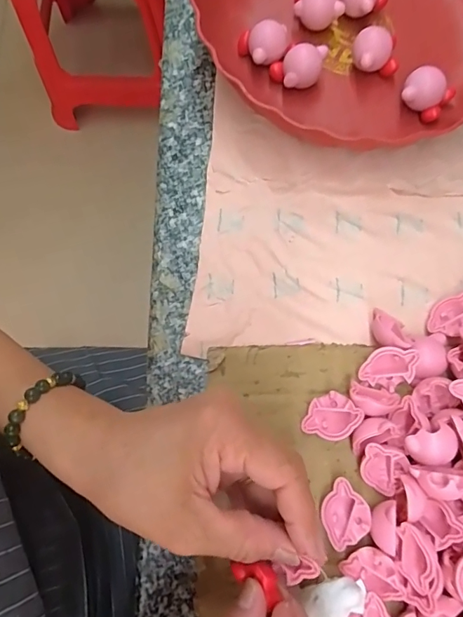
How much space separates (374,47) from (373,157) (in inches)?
3.11

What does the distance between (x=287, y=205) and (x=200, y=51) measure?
0.504 ft

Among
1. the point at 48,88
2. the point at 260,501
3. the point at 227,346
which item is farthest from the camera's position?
the point at 48,88

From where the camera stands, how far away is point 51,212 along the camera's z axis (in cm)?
126.0

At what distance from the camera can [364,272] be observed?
31.5cm

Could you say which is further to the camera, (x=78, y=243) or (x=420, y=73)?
(x=78, y=243)

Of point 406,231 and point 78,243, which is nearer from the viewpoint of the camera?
point 406,231

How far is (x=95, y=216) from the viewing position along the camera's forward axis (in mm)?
1286

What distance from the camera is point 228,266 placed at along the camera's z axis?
0.316m

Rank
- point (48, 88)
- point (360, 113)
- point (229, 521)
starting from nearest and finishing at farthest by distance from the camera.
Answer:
point (229, 521)
point (360, 113)
point (48, 88)

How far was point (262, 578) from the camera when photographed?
21.5 cm

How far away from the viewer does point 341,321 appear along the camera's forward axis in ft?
1.002

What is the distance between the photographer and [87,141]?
1.233 metres

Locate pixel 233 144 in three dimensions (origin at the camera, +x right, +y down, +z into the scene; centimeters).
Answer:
(0.2, -12.6, 34.0)

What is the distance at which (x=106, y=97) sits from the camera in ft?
3.712

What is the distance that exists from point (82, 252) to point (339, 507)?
3.961 feet

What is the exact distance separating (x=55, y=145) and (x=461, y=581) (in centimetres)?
132.4

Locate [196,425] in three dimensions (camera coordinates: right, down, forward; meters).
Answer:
(-0.016, 0.055, 0.206)

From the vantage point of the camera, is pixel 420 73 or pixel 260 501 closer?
pixel 260 501

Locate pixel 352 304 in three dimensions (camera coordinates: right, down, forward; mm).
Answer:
(85, -3, 310)

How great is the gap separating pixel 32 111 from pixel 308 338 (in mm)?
1290

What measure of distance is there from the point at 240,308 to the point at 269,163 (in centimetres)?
11.5

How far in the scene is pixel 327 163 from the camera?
1.094ft
